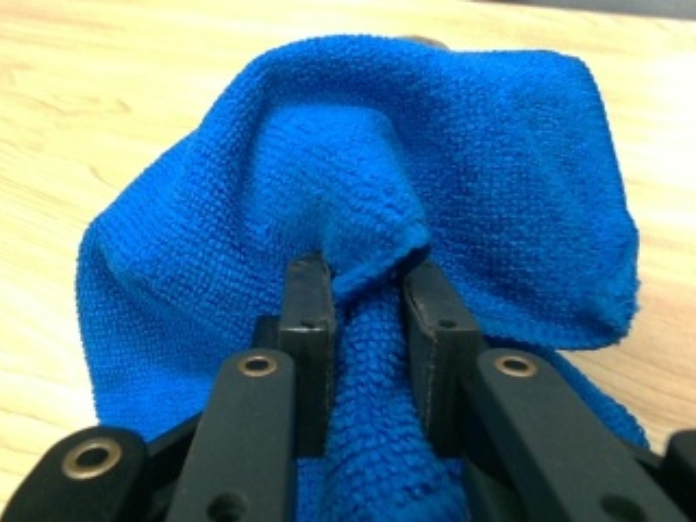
**Question:** What's the camera's distance to the blue cloth seen at column 368, row 164? Use cm.
**Answer:** Roughly 9.8 centimetres.

**Question:** How far away from the viewer does pixel column 692, row 259 sit? Use cm.
**Answer:** 18.4 centimetres or so.

**Question:** What distance is pixel column 344, row 377 from the camera at? Use cm.
**Answer:** Maybe 8.4 centimetres.

**Question:** Range to pixel column 616, row 40? Use cm.
**Answer:** 29.0 centimetres, roughly.

